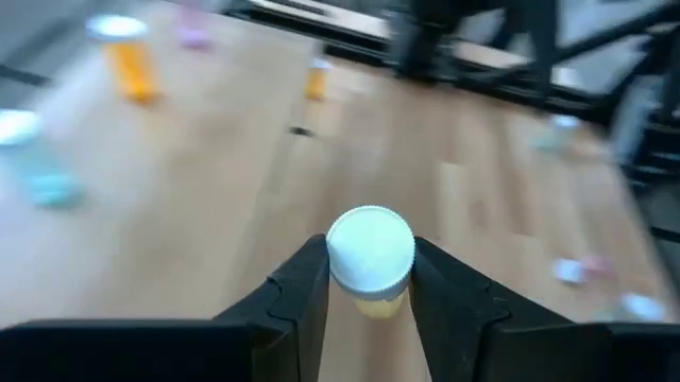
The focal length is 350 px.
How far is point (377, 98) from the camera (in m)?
0.586
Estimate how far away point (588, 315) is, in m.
0.411
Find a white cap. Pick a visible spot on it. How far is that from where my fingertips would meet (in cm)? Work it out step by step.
Where the fingertips would meet: at (374, 253), depth ≈ 11.0 cm
White cap: at (369, 238), depth ≈ 9.9 cm
Forward = object depth - fingertip depth = 9.9 - 11.0 = -1.1 cm
Right of the fingertips ≈ -0.2 cm
Down from the fingertips ≈ -0.6 cm
Total distance = sqrt(forward^2 + right^2 + down^2) = sqrt((-1.1)^2 + (-0.2)^2 + (-0.6)^2) = 1.3 cm
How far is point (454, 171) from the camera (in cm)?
51.5
